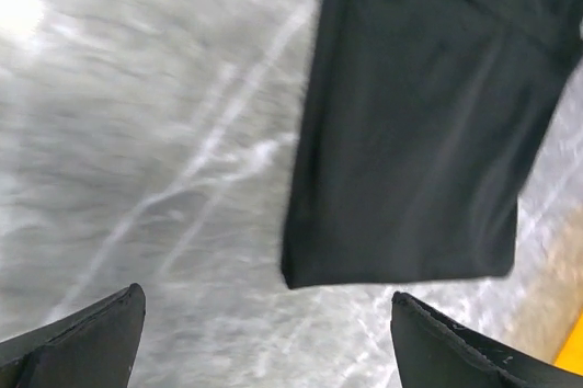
Operator: How much approach distance remains between the fingertips and the black cloth @ (x=436, y=80)?
A: 111 millimetres
B: 178 millimetres
Robot: B
Operator: In this wrist-cam shot, is the black cloth @ (x=436, y=80) right of the fingers?
A: Yes
B: No
Robot: A
